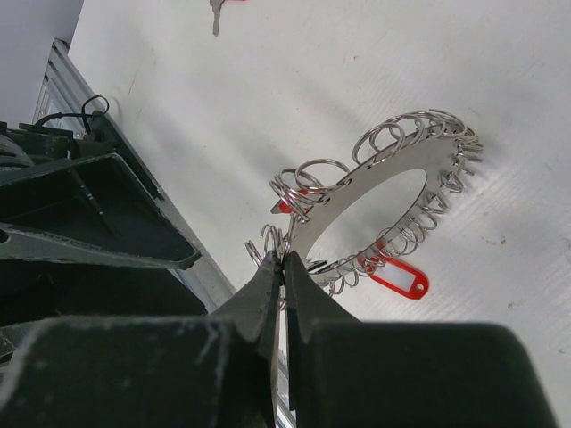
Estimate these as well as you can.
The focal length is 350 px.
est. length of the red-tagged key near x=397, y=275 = 3.9 cm
